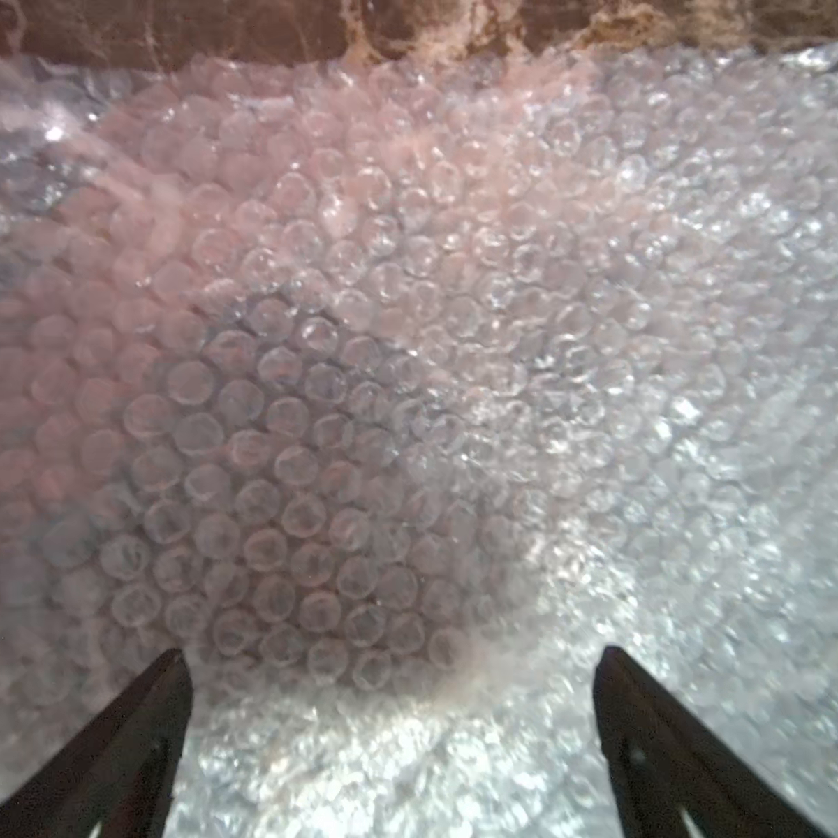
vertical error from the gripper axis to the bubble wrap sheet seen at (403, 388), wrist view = 4 centimeters up.
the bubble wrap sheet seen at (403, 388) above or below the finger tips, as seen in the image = Above.
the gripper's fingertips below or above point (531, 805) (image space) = Above.
